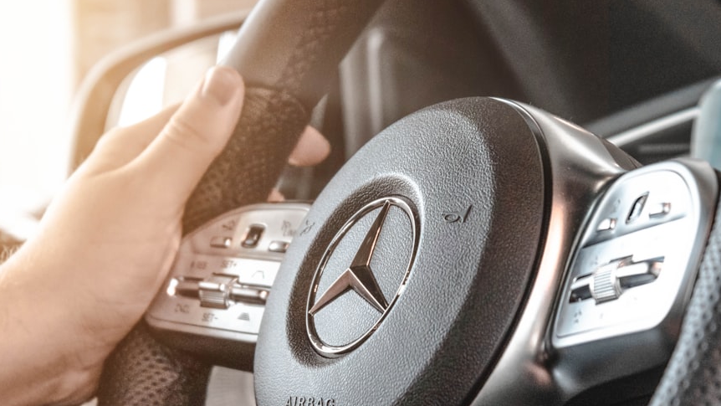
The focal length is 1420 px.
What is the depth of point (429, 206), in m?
0.489
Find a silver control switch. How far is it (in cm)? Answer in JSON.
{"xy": [226, 274], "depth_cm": 58.1}
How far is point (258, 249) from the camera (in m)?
0.581
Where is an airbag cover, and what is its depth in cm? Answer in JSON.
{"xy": [419, 252], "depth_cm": 48.2}
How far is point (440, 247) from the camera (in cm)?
47.4
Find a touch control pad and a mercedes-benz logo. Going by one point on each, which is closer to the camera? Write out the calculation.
Touch control pad: pixel (636, 254), depth ≈ 42.2 cm
Mercedes-benz logo: pixel (360, 274), depth ≈ 50.7 cm
Comparison: 42.2 < 50.7
Closer to the camera: touch control pad
